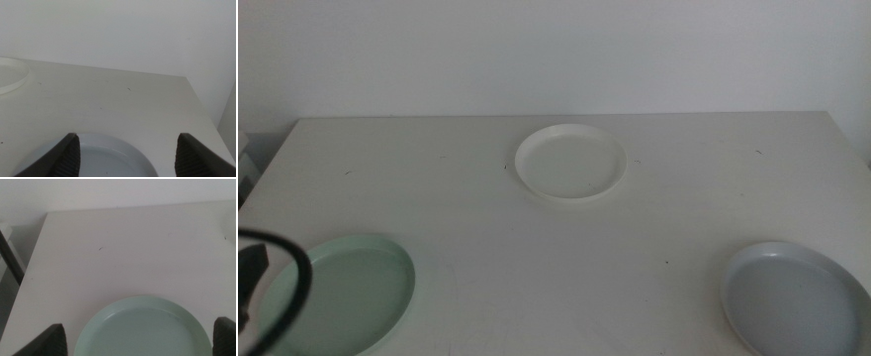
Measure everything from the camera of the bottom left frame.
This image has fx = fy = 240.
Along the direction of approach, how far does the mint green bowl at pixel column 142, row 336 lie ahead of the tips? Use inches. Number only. 8.1
